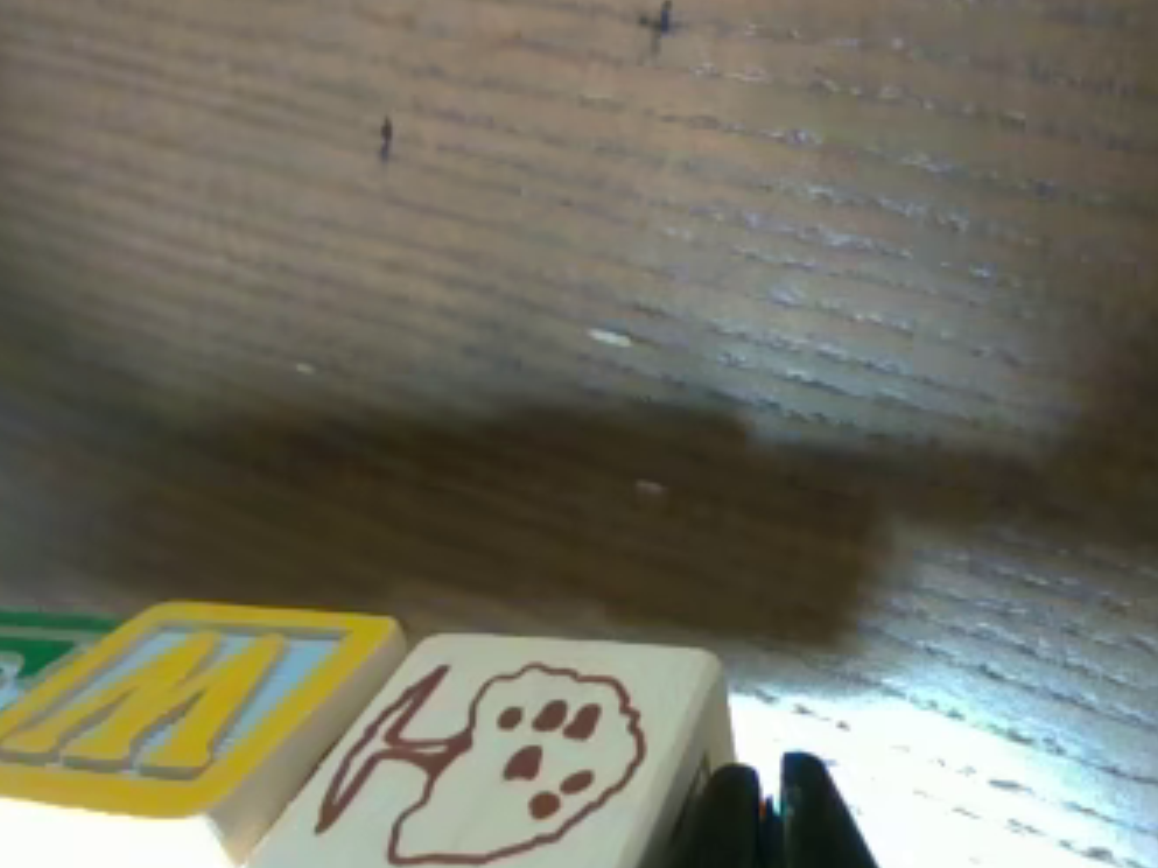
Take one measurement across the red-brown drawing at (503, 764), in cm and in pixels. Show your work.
Physical span ≈ 2.6 cm
Edge pixels: (341, 764), (638, 764)
Apparent span = 638 - 341 = 297 px
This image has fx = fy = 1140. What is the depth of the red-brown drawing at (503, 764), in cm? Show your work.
Distance from the camera = focal length · physical span / apparent span = 1140 · 2.6 / 297 = 10.0 cm
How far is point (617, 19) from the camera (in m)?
0.12
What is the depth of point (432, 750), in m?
0.10
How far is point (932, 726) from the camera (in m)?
0.12
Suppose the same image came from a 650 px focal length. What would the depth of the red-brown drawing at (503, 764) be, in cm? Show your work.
Distance from the camera = focal length · physical span / apparent span = 650 · 2.6 / 297 = 5.7 cm
